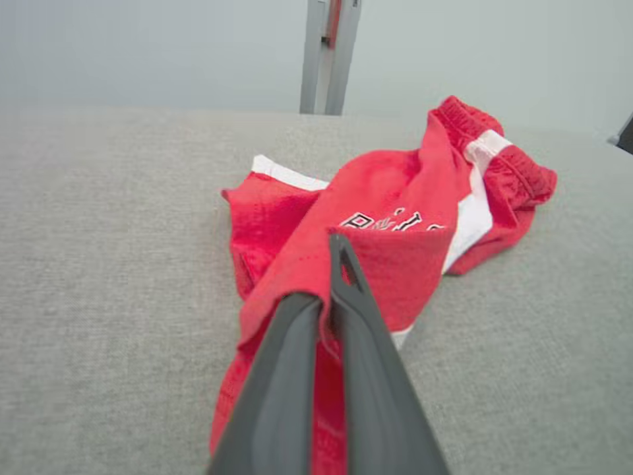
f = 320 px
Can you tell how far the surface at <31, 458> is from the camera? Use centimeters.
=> 11.9 centimeters
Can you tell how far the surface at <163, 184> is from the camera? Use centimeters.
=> 23.8 centimeters
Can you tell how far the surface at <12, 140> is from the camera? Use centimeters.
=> 26.5 centimeters
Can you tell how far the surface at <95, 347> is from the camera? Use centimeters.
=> 14.9 centimeters
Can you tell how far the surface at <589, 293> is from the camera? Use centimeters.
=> 21.7 centimeters
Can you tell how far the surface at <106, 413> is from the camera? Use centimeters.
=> 13.3 centimeters
